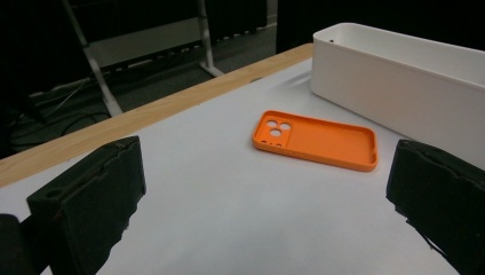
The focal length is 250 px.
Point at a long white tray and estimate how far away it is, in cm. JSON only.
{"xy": [400, 73], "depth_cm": 29.0}
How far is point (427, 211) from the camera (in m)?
0.066
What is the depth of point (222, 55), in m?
2.188
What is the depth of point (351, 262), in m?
0.211
